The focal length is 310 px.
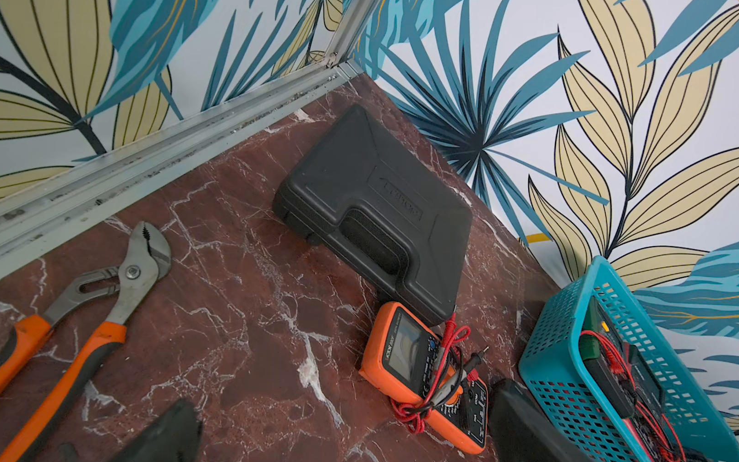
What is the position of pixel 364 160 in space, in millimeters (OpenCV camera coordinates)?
(-7, -80, 374)

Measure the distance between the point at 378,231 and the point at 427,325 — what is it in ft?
0.382

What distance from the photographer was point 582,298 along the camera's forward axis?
0.442 meters

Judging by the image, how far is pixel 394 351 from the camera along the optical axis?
30.8cm

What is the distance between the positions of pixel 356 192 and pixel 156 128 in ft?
0.838

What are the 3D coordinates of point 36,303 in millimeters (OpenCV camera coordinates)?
(-243, 49, 205)

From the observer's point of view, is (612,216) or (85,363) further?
(612,216)

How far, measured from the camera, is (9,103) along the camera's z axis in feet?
0.673

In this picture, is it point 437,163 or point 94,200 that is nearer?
point 94,200

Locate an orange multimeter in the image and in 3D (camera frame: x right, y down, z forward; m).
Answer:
(419, 371), at (0.050, 0.134, 0.317)

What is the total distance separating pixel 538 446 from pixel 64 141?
1.290 ft

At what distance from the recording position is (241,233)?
316 mm

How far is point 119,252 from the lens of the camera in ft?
0.809

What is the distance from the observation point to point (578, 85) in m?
0.493

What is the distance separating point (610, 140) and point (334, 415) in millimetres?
551

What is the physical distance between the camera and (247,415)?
0.252 m

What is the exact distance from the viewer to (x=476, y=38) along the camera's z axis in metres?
0.514

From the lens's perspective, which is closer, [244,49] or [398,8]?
[244,49]
